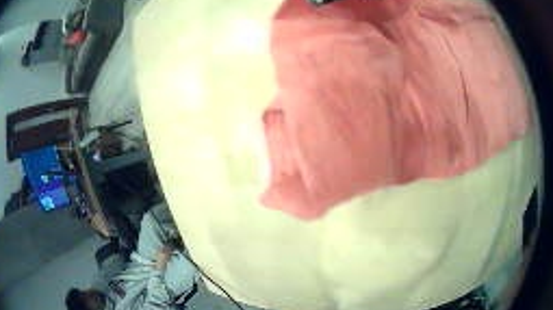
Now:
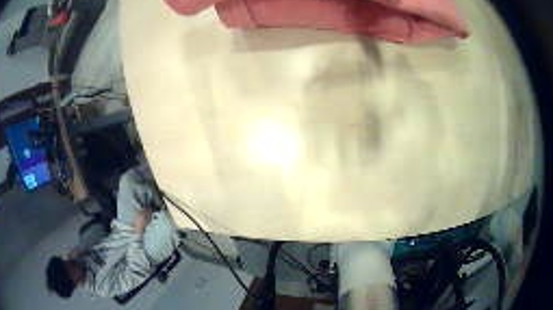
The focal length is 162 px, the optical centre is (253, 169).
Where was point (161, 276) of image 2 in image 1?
[178, 306]
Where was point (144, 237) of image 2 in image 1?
[164, 272]
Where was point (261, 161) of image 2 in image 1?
[295, 274]
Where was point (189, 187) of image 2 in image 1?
[226, 273]
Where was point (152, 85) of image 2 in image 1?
[188, 188]
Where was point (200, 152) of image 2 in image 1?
[239, 256]
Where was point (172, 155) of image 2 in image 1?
[210, 248]
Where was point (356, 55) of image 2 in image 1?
[395, 211]
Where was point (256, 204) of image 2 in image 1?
[288, 296]
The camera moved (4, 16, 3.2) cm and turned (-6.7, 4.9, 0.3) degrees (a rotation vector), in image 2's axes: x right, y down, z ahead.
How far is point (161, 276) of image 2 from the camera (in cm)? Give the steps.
In image 1: (178, 306)
Lens distortion: too large to triangulate
Depth by eye ≈ 93.2 cm
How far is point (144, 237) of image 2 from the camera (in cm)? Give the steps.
In image 1: (164, 272)
Lens distortion: too large to triangulate
Depth by eye ≈ 79.0 cm
